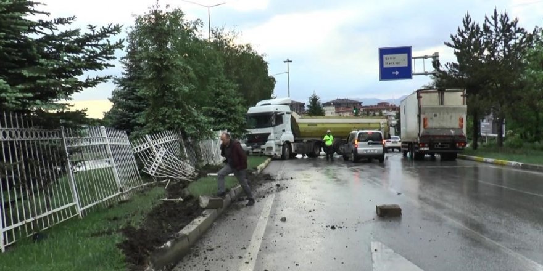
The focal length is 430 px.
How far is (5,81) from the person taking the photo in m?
5.21

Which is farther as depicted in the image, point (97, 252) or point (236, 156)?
point (236, 156)

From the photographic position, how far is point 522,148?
28.8m

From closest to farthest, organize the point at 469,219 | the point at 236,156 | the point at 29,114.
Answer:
the point at 29,114
the point at 469,219
the point at 236,156

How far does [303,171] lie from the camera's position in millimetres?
18234

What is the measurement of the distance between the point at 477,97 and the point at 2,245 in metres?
27.4

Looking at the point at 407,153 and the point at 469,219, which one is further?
the point at 407,153

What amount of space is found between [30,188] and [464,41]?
2945 centimetres

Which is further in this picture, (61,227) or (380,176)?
(380,176)

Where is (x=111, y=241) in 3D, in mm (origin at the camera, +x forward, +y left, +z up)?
(5387, 2014, -1344)

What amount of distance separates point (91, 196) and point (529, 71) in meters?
32.4

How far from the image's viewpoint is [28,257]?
4711 mm

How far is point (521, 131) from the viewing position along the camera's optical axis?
30328 mm

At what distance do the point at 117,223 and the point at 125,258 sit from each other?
2001 mm

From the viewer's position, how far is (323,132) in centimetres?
3114

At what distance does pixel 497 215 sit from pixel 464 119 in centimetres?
1577

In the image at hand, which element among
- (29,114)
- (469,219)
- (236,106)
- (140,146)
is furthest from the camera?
(236,106)

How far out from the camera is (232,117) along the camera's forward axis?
82.3 ft

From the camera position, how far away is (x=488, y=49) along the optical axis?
28.6m

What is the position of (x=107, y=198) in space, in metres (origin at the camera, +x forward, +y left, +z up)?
(8.46, 3.26, -1.25)

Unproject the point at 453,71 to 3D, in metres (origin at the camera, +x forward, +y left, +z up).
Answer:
(29.05, -12.41, 4.35)

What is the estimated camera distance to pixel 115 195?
29.5 ft

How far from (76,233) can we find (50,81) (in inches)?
83.2
